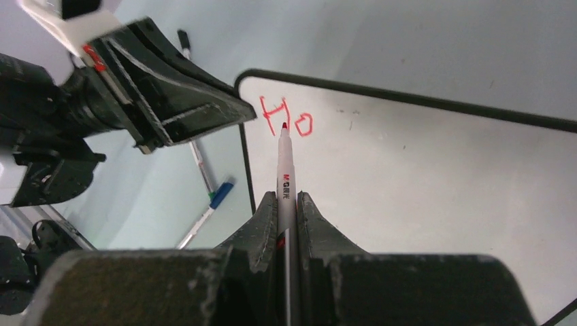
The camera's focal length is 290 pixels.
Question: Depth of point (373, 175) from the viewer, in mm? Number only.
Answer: 238

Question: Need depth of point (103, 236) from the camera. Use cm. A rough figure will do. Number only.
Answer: 46

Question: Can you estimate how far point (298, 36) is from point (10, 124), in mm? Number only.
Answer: 345

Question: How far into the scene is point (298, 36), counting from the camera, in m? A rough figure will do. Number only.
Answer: 0.43

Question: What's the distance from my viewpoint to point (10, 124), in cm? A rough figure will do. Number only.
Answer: 24

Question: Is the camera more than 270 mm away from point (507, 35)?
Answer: yep

